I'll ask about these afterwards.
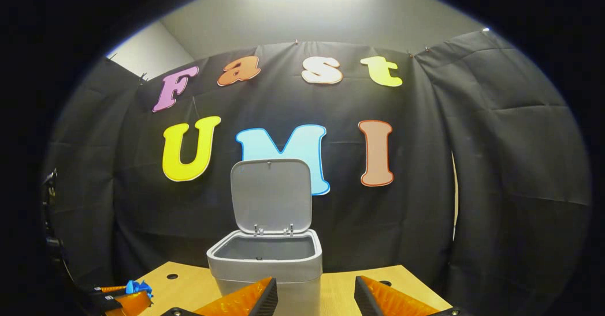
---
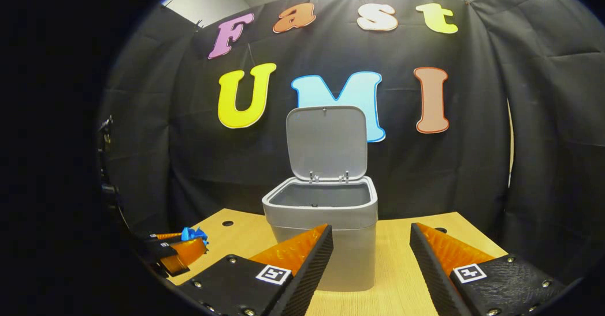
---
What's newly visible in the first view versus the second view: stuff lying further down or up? up
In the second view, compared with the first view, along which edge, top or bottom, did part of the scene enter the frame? bottom
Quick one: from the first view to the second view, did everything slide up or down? up
